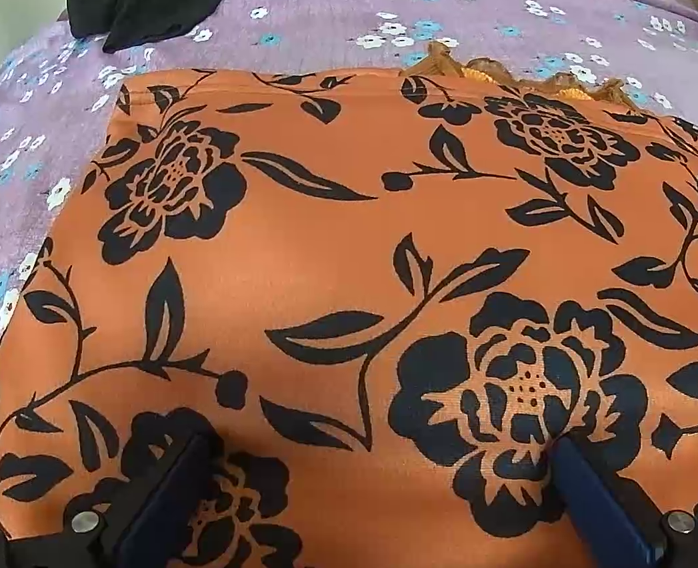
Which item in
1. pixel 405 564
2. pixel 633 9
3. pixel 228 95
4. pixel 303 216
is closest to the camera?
pixel 405 564

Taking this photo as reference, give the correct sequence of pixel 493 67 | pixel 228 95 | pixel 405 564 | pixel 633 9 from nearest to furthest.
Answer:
pixel 405 564 → pixel 228 95 → pixel 493 67 → pixel 633 9

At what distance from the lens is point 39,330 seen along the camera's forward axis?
120 millimetres

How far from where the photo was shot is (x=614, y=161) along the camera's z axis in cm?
15.4

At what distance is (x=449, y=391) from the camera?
10.2 cm

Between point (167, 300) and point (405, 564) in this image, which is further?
point (167, 300)

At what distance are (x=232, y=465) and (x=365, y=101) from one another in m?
0.163

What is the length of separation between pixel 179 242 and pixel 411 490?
0.107 m

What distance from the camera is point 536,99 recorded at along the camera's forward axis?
0.185 metres

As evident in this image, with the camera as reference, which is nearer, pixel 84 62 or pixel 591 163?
pixel 591 163

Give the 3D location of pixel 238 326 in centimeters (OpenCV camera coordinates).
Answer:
(-3.2, 1.2, 11.7)

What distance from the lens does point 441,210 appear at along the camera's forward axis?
5.35 inches

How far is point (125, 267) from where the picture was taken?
0.132m

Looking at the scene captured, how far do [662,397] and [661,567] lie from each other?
5.9 centimetres

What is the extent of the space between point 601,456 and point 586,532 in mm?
19

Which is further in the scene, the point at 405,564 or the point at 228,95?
the point at 228,95

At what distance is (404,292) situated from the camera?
0.388ft

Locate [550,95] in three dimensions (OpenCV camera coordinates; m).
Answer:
(0.108, -0.107, 0.190)

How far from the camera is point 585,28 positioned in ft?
1.033

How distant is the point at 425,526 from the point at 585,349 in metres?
0.067

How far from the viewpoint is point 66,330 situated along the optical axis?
12.1cm

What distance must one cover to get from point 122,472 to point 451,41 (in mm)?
342

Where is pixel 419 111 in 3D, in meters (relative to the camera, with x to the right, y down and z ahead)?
(0.031, -0.079, 0.175)
